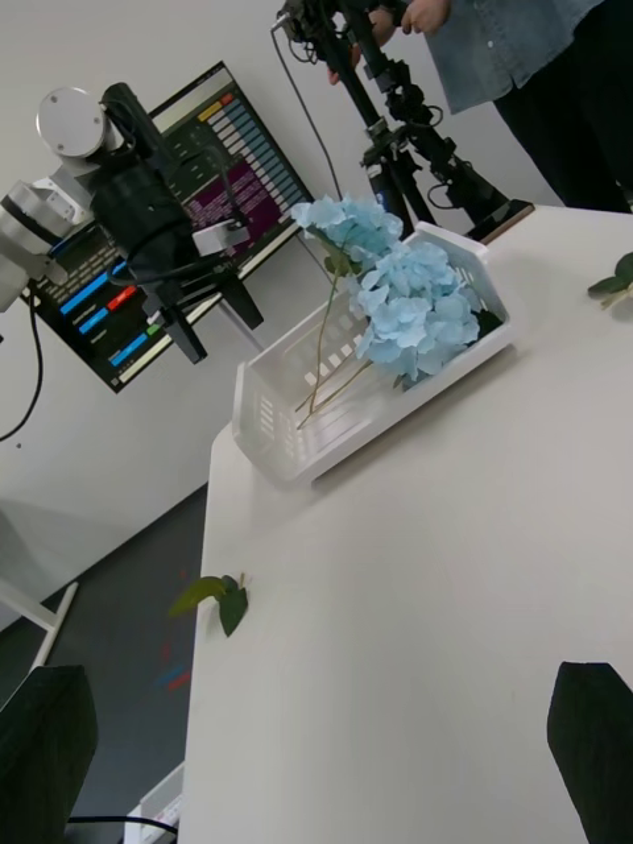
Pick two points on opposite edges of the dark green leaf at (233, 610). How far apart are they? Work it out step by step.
Actual span ~ 4.3 cm
Edge pixels: (233, 592), (233, 632)
Apparent span = 632 - 592 = 40 px
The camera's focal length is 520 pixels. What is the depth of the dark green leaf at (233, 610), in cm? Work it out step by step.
Depth = focal length * actual span / apparent span = 520 * 4.3 / 40 = 55.9 cm
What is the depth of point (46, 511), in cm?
277.3
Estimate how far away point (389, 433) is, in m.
0.647
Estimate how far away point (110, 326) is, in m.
1.841
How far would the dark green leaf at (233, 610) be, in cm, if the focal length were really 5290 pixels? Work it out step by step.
Depth = focal length * actual span / apparent span = 5290 * 4.3 / 40 = 568.7 cm
